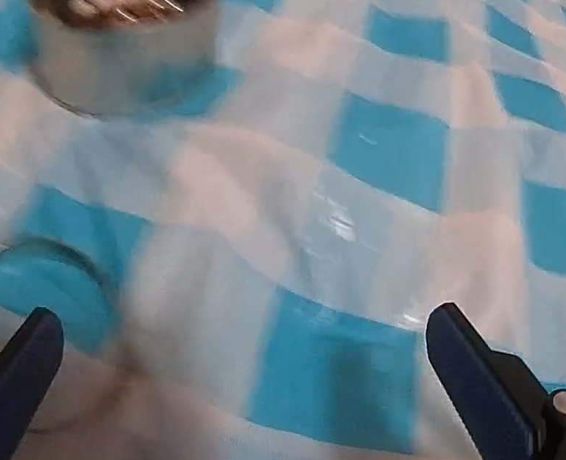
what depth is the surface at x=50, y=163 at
0.17 m
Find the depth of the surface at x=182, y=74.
0.19 m
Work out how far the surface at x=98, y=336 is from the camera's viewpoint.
0.13 m
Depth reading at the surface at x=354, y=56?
0.24 m
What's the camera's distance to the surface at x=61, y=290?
0.14 m
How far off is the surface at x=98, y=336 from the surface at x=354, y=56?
0.19 m
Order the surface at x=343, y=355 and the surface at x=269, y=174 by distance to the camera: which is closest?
the surface at x=343, y=355
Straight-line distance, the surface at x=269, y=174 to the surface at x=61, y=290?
0.09 m
